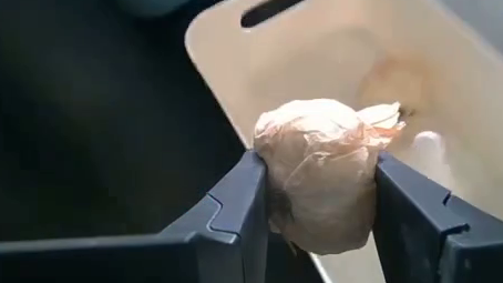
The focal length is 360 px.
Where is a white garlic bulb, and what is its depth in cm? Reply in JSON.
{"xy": [318, 153], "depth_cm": 8.8}
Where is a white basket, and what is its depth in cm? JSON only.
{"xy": [485, 103], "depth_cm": 20.8}
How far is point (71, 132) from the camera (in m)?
0.276
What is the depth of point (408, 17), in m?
0.239
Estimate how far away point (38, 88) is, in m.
0.298
